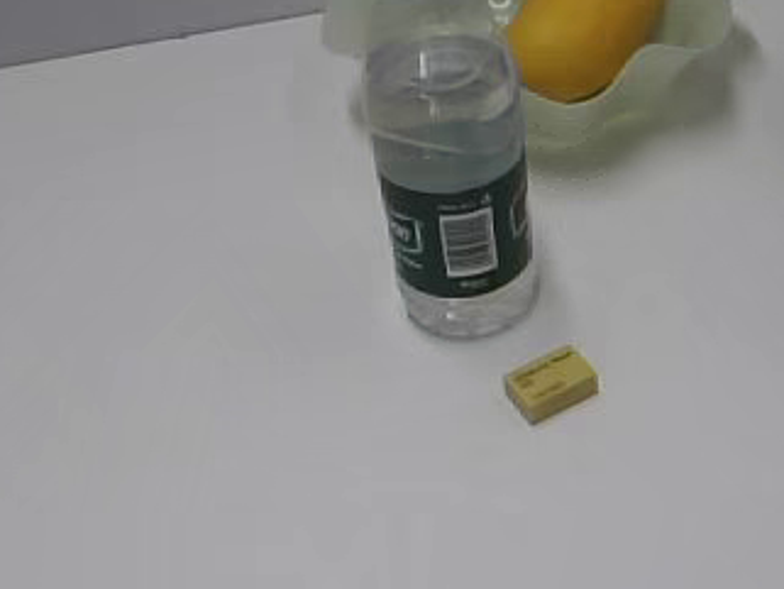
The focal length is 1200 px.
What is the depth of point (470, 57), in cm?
42.6
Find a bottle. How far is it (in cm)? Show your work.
Location: (443, 94)
Edges: (368, 120), (519, 103)
Size in pixels = √((519 − 368)² + (120 − 103)²) = 152 px
True size ≈ 5.5 cm
Distance from the camera = focal length × true size ÷ size in pixels = 1200 × 5.5 ÷ 152 = 43.4 cm
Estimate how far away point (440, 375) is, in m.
0.490
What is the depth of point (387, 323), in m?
0.514
